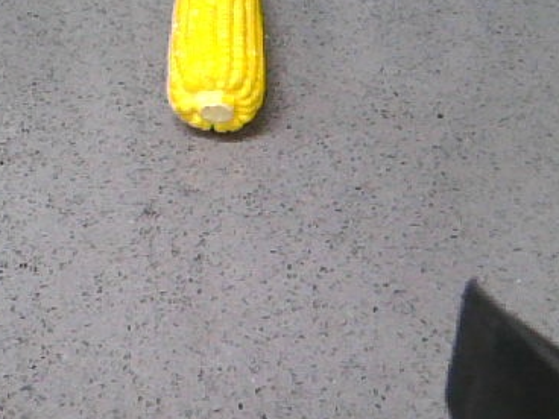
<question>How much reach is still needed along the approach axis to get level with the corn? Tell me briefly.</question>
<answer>I'd say 27.6 cm.</answer>
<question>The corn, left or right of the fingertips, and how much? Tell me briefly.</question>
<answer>Probably 0.7 cm to the right.</answer>
